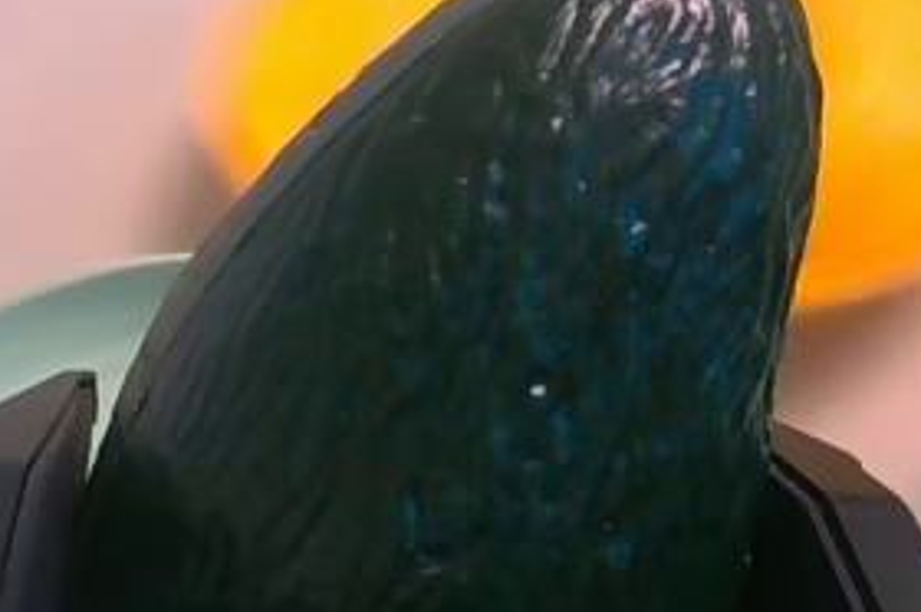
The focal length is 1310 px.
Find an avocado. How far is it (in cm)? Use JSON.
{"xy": [419, 508], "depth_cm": 9.6}
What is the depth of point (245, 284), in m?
0.105
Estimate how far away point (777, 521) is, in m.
0.110
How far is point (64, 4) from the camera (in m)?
0.430
